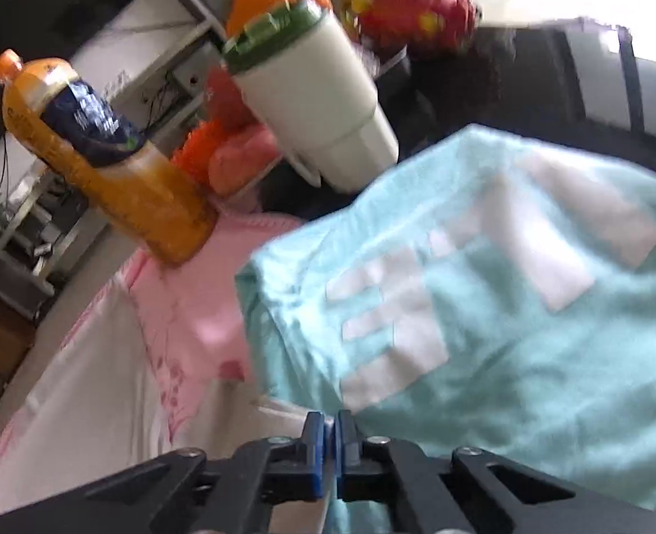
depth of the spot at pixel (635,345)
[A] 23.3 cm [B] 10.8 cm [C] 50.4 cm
[B] 10.8 cm
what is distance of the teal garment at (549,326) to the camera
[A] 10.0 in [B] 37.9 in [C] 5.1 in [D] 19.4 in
[C] 5.1 in
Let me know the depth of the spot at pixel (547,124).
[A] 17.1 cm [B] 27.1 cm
[B] 27.1 cm
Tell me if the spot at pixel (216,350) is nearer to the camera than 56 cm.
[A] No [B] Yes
[B] Yes
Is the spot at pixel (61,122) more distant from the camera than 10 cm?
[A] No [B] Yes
[B] Yes
